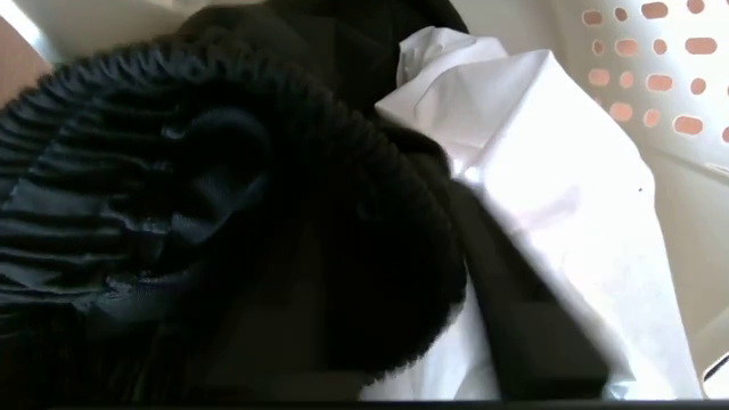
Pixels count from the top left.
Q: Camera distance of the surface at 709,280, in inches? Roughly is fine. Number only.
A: 10
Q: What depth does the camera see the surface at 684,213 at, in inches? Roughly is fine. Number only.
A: 11
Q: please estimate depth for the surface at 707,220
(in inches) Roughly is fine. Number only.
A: 11
